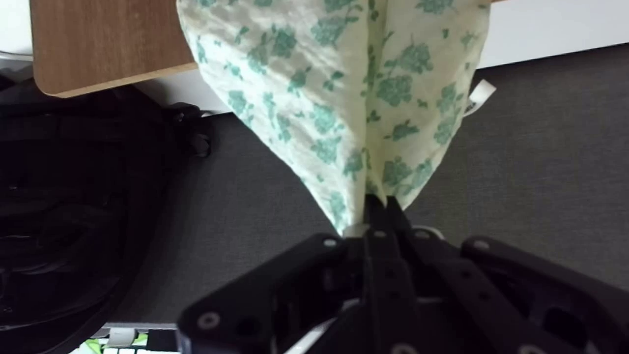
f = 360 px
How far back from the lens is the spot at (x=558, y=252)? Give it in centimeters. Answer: The camera is 48.4 centimeters from the spot at (x=558, y=252).
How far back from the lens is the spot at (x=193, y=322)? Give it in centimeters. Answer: The camera is 8.4 centimeters from the spot at (x=193, y=322).
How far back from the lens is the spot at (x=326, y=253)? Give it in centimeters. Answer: The camera is 11.4 centimeters from the spot at (x=326, y=253).
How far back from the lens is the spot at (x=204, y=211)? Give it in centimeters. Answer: The camera is 72.0 centimeters from the spot at (x=204, y=211).
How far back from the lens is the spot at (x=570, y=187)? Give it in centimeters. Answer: The camera is 51.1 centimeters from the spot at (x=570, y=187).
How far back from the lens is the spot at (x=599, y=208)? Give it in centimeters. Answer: The camera is 48.9 centimeters from the spot at (x=599, y=208).
